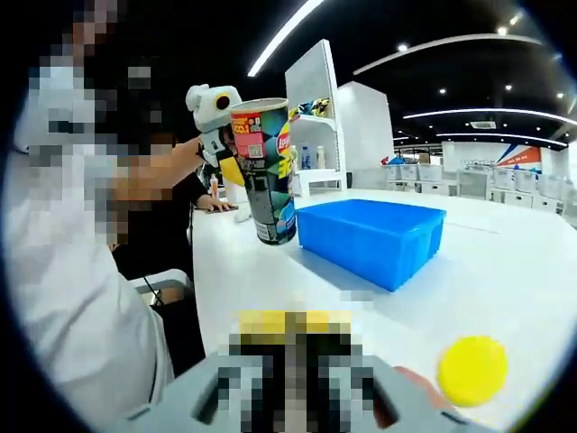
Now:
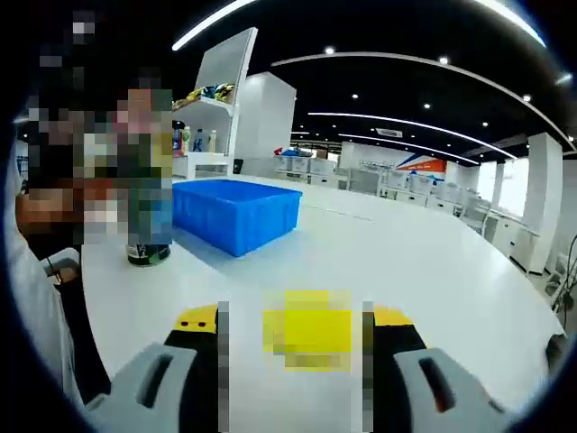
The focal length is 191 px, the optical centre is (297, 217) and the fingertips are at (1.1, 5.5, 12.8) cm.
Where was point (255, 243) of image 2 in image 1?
[409, 274]
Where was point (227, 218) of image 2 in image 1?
[382, 249]
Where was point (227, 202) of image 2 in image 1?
[382, 232]
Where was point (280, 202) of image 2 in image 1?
[432, 226]
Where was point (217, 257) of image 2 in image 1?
[366, 291]
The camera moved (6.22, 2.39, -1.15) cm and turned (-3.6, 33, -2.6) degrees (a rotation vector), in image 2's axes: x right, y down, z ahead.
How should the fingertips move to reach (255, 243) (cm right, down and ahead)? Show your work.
Same point in image 1: (409, 274)
Lens distortion: too large to triangulate
Depth ≈ 26.4 cm
Right of the camera ≈ -6.0 cm
Down from the camera ≈ 3.6 cm
From the fingertips = (right, down, depth) - fingertips = (-6.0, 3.6, 26.4) - (1.1, 5.5, 12.8) = (-7.1, -1.9, 13.6) cm
Would closing now pinch that exact spot? no
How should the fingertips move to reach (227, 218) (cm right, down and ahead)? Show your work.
Same point in image 1: (382, 249)
Lens distortion: too large to triangulate
Depth ≈ 22.7 cm
Right of the camera ≈ -8.8 cm
Down from the camera ≈ 0.1 cm
From the fingertips = (right, down, depth) - fingertips = (-8.8, 0.1, 22.7) - (1.1, 5.5, 12.8) = (-9.9, -5.4, 9.9) cm
Would closing now pinch that exact spot? no
